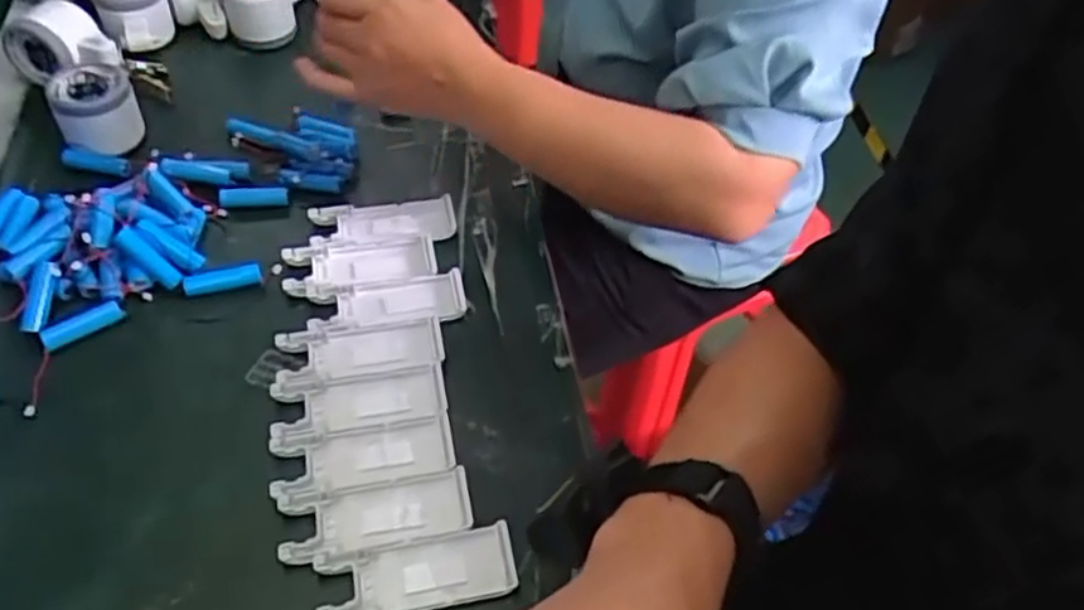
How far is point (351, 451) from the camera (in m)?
0.485
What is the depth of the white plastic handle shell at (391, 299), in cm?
56.2
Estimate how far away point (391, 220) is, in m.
0.602
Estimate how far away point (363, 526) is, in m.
0.463
